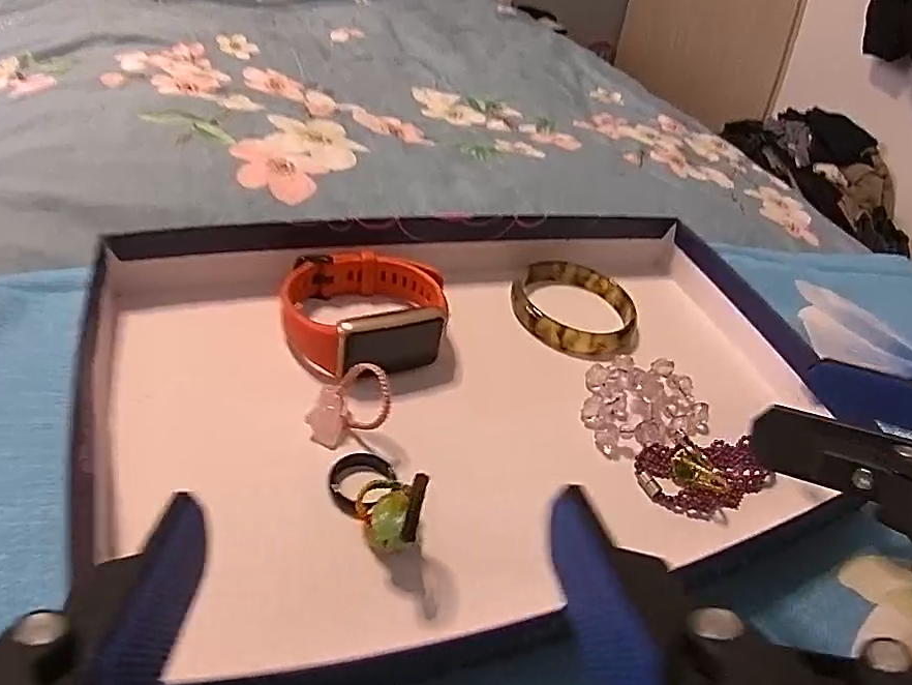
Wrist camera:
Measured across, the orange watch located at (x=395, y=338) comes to 6.2cm.
